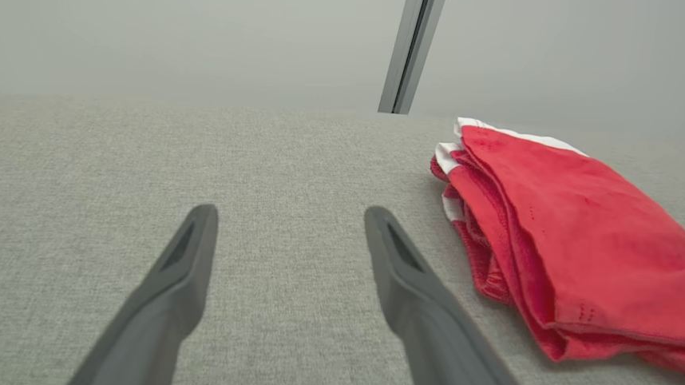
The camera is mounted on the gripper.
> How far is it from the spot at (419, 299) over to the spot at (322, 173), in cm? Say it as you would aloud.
Twenty-three centimetres.
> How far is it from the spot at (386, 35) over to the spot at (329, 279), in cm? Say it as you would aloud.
Fifty-eight centimetres.
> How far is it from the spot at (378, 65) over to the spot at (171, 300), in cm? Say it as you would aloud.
Seventy centimetres.
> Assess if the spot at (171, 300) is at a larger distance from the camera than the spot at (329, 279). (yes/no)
No.
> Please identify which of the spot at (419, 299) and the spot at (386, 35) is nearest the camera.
The spot at (419, 299).
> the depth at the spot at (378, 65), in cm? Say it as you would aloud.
Seventy-two centimetres.
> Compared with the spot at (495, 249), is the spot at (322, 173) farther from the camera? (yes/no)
Yes.
